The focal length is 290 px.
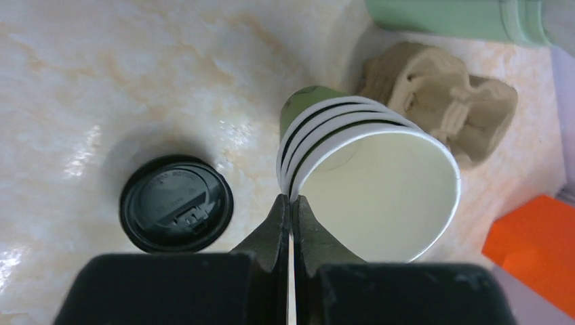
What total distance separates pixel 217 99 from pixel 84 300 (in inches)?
9.78

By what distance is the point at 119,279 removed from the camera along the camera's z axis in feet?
0.104

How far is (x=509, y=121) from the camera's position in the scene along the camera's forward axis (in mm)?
364

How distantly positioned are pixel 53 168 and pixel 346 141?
0.764ft

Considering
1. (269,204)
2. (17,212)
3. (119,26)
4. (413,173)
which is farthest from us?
(269,204)

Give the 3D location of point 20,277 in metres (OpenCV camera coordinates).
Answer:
(-0.236, 0.100, 0.252)

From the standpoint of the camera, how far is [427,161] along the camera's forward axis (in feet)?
0.516

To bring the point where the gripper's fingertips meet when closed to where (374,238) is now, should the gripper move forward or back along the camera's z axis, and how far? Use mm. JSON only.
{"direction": "forward", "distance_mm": 28}

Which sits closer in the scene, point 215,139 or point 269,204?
point 215,139

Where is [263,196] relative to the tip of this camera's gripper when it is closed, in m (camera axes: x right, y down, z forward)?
(-0.033, 0.019, 0.188)

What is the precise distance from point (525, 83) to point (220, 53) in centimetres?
52.4

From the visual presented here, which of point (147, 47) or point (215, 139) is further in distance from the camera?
point (215, 139)

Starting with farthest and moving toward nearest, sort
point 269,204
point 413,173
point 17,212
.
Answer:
point 269,204
point 17,212
point 413,173

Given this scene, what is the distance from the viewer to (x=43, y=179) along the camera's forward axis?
0.227 metres

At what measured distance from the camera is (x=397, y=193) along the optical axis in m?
0.180

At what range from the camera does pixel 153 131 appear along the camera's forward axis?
0.250 meters

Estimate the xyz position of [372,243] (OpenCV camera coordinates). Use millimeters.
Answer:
(48, 49, 176)

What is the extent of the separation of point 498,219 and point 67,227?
836 millimetres

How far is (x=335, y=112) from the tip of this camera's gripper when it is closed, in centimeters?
5.2

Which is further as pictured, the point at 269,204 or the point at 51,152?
the point at 269,204

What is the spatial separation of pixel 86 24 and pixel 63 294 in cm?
24.7

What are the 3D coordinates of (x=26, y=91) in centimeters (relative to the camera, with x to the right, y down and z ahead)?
(-18.3, -4.9, 20.0)

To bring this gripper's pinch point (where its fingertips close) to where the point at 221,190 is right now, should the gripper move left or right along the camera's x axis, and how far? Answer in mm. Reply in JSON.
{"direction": "left", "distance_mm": 66}

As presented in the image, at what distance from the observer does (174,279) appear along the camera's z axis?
0.032 m

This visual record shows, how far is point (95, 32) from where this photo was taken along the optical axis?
0.203 meters

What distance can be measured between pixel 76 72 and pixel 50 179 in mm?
89

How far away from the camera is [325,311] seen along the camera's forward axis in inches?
1.21
